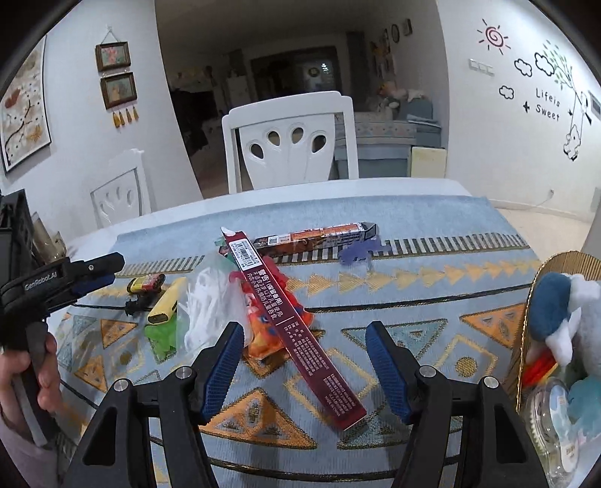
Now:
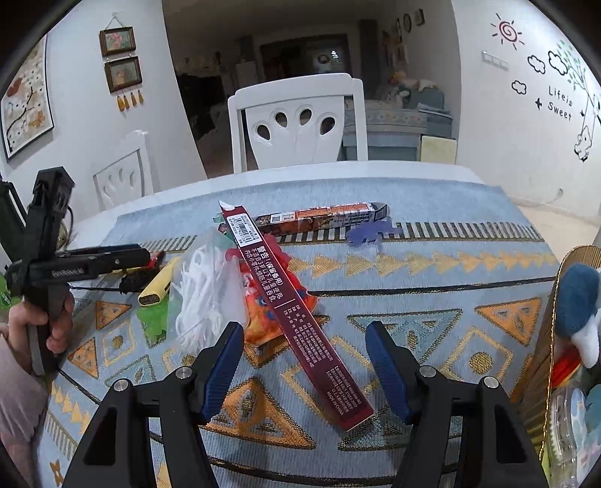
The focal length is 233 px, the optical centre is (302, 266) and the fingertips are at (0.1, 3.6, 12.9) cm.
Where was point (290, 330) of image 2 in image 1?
[290, 344]
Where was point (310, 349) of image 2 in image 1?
[308, 360]
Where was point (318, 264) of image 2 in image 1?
[313, 282]
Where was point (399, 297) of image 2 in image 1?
[388, 310]
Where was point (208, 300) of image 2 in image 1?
[214, 319]
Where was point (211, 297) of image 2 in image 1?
[217, 316]
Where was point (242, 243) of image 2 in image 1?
[244, 267]
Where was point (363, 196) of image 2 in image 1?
[354, 215]
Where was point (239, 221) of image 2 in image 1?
[241, 246]
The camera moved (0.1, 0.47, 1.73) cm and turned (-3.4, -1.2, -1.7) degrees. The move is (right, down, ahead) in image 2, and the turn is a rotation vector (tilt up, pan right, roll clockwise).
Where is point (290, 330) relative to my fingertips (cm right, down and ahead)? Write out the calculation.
Same point in image 1: (290, 344)
Lens distortion: small
Corrected for the turn = (290, 344) rotated by (3.4, 1.2, 1.7) degrees = (293, 329)
Shift in x = 293 − 290 = 3 px, too small to triangulate
Depth by eye ≈ 11.9 cm
Right of the camera ≈ -0.7 cm
Down from the camera ≈ 3.4 cm
From the fingertips = (right, down, depth) − fingertips = (-0.7, 3.4, 11.9) − (0.1, 3.6, 12.9) = (-0.8, -0.2, -1.0) cm
Is that point where the fingertips would close? yes
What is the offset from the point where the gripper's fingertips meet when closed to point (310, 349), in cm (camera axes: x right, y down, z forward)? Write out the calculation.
Same point in image 1: (308, 360)
Lens distortion: small
Corrected for the turn = (308, 360) rotated by (3.4, 1.2, 1.7) degrees = (310, 345)
Shift in y = 345 − 349 = -4 px, too small to triangulate
Depth by eye ≈ 11.3 cm
Right of the camera ≈ 0.4 cm
Down from the camera ≈ 4.2 cm
From the fingertips = (right, down, depth) − fingertips = (0.4, 4.2, 11.3) − (0.1, 3.6, 12.9) = (0.3, 0.6, -1.6) cm
Is that point where the fingertips would close? yes
